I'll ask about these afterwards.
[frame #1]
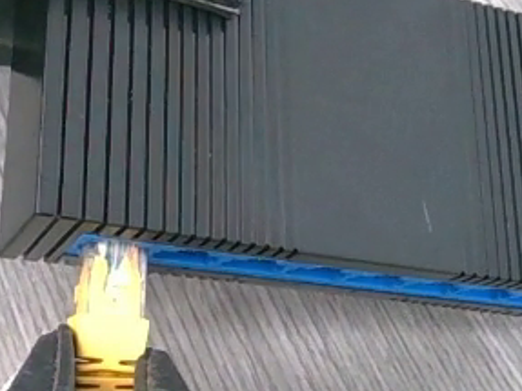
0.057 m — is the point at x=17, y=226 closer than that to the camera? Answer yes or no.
no
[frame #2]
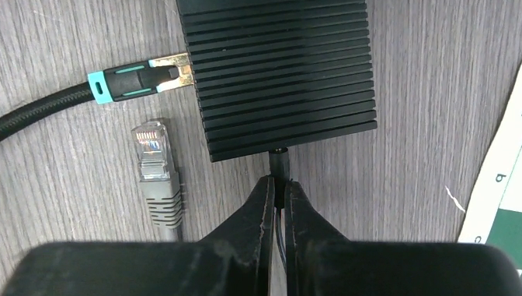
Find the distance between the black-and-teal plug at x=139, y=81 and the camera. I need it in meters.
0.122 m
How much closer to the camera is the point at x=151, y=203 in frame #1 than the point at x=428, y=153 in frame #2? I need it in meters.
0.030 m
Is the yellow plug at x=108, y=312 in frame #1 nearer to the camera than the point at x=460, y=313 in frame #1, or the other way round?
the yellow plug at x=108, y=312 in frame #1
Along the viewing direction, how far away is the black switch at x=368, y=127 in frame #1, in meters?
0.166 m
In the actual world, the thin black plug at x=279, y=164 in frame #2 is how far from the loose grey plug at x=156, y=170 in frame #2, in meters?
0.048 m
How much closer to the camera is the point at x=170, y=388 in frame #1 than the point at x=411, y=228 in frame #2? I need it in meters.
0.062 m
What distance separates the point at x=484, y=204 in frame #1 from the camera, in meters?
0.174 m
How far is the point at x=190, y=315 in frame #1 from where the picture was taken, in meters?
0.219 m
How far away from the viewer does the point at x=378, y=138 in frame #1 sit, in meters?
0.166 m
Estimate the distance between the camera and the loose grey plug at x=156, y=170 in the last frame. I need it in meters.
0.136 m
